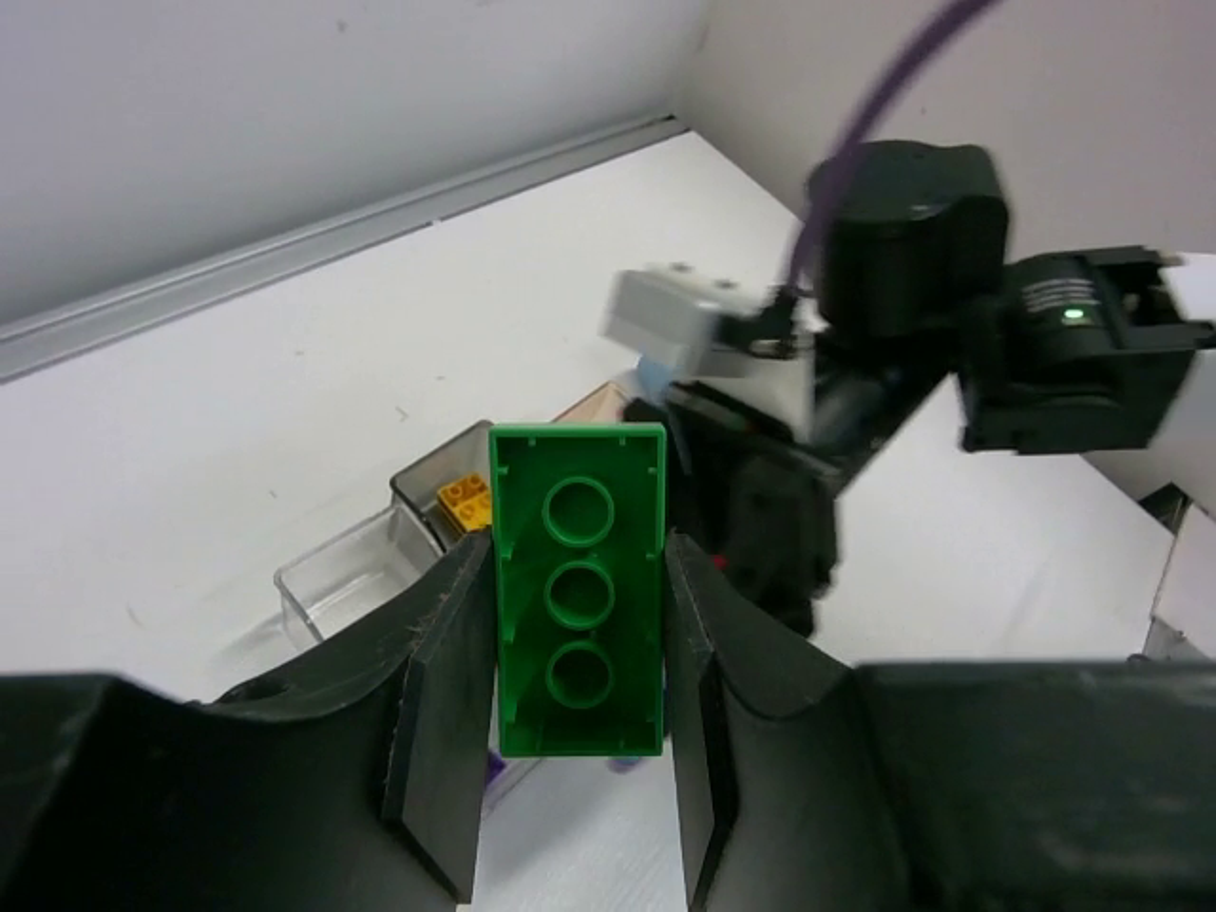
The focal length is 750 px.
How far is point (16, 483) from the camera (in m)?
0.420
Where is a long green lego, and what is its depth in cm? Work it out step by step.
Pixel: (580, 489)
Opposite edges: (578, 426), (578, 755)
Apparent size = 755 - 426 = 329 px
Real size: about 6.3 cm
Distance = focal length * real size / apparent size = 750 * 6.3 / 329 = 14.4 cm
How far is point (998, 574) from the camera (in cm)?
64.3
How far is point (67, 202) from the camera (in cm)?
46.3
